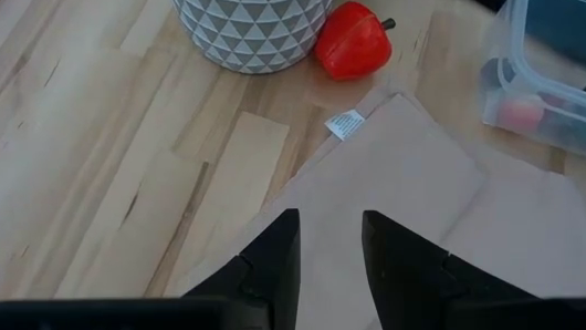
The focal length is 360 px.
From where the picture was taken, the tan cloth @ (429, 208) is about 27.3 cm away.
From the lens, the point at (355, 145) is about 28.3 cm away.
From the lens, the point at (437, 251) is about 7.5 cm away.
